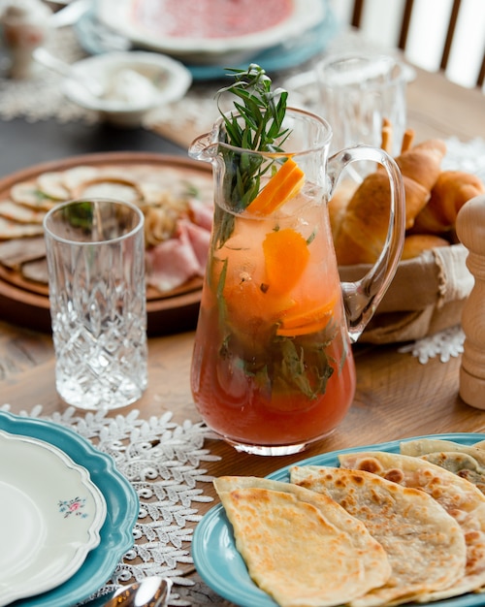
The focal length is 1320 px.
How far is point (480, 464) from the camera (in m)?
0.914
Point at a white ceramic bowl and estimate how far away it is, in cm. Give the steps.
Pixel: (127, 84)
Opposite edges: (63, 88), (191, 80)
Apparent size = sqrt((191 - 63)**2 + (88 - 80)**2) = 128 px
Real size ~ 14.5 cm
Distance = focal length * real size / apparent size = 1320 * 14.5 / 128 = 149.5 cm
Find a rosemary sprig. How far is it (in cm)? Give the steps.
Pixel: (249, 137)
Opposite edges: (220, 245), (261, 69)
Apparent size = sqrt((261 - 220)**2 + (245 - 69)**2) = 181 px
Real size ~ 12.2 cm
Distance = focal length * real size / apparent size = 1320 * 12.2 / 181 = 89.0 cm
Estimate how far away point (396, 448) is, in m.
0.943
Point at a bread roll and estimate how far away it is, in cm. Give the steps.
Pixel: (377, 200)
Opposite edges: (338, 259), (441, 142)
Apparent size = sqrt((441 - 338)**2 + (259 - 142)**2) = 156 px
Real size ~ 12.6 cm
Distance = focal length * real size / apparent size = 1320 * 12.6 / 156 = 106.6 cm
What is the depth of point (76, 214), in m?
1.061
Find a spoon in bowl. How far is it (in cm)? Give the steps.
Pixel: (67, 72)
Opposite edges: (34, 50), (103, 94)
Apparent size = sqrt((103 - 34)**2 + (94 - 50)**2) = 82 px
Real size ~ 9.2 cm
Distance = focal length * real size / apparent size = 1320 * 9.2 / 82 = 148.1 cm
